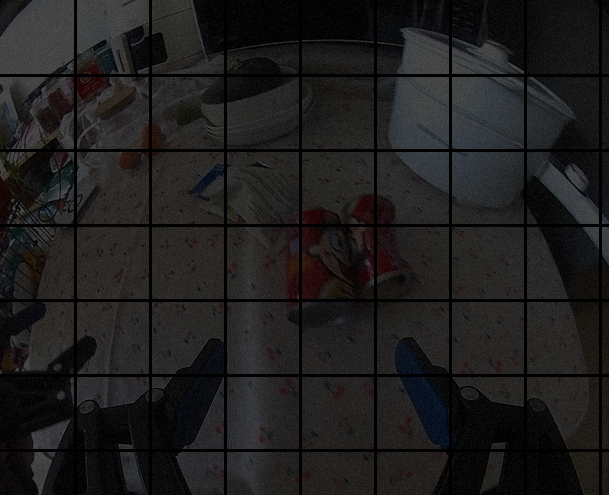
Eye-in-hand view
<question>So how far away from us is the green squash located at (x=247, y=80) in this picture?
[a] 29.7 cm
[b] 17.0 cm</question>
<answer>a</answer>
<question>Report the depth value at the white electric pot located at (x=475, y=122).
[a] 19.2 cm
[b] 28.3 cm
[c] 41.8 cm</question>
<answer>a</answer>
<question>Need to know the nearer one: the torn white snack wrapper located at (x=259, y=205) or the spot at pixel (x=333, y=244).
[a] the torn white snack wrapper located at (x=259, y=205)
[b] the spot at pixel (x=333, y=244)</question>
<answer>b</answer>
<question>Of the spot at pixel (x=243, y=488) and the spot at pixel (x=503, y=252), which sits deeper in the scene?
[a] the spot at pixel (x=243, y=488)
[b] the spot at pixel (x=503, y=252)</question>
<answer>b</answer>
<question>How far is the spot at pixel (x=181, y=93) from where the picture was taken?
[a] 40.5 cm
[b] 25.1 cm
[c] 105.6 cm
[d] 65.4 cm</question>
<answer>a</answer>
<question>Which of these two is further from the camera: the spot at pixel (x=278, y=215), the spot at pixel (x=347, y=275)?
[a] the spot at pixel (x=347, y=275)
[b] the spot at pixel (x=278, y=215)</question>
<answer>b</answer>
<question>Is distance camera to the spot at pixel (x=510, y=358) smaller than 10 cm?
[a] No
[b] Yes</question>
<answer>a</answer>
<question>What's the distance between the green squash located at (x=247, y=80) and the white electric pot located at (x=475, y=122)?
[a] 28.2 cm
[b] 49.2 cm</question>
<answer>a</answer>
